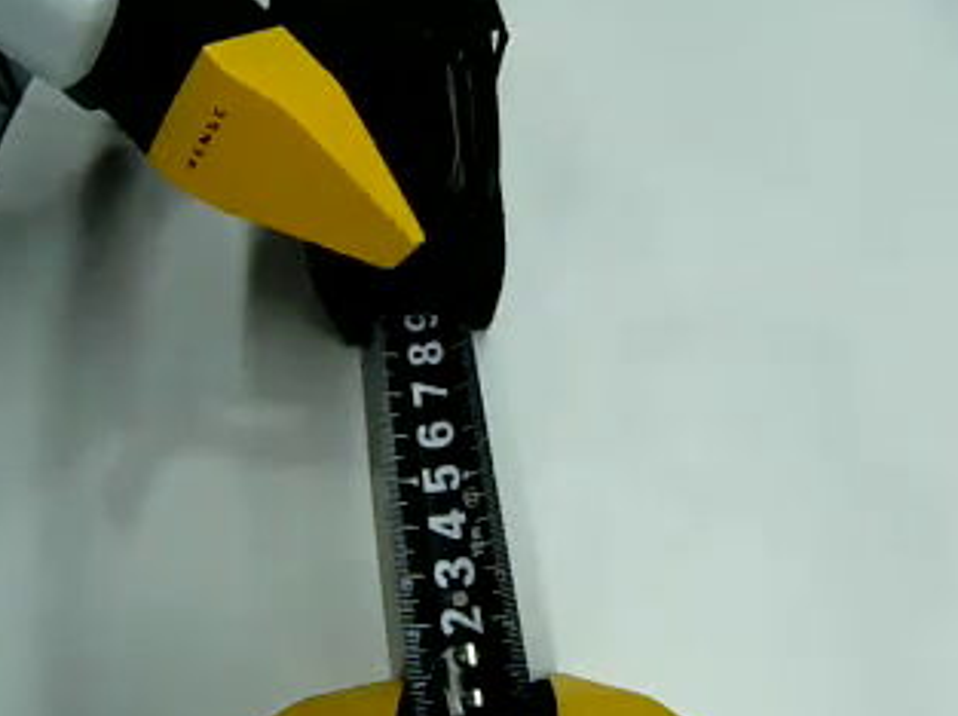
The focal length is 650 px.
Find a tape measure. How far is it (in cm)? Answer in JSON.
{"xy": [463, 668], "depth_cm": 10.7}
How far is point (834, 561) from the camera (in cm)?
13.3
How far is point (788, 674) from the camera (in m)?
0.12
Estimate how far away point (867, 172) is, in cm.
18.6
